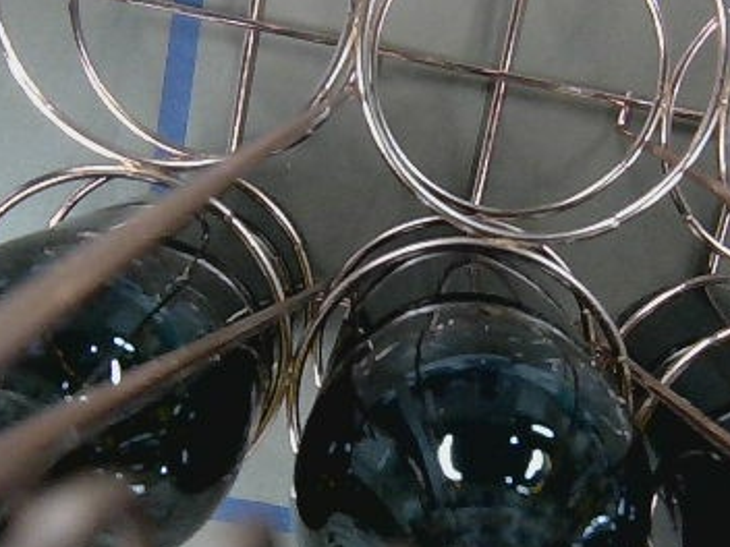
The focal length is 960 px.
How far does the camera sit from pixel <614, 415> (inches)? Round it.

7 in, roughly.

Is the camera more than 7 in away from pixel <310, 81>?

Yes.

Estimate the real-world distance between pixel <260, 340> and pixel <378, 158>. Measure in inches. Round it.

I'd say 5 in.

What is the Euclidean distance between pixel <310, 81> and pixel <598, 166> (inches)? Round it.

They're about 4 in apart.

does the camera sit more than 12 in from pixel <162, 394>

No.

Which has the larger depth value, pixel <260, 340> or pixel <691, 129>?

Pixel <691, 129> is further.

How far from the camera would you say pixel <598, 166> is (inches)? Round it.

Roughly 13 in from the viewpoint.

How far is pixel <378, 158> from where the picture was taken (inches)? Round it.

Around 13 in.

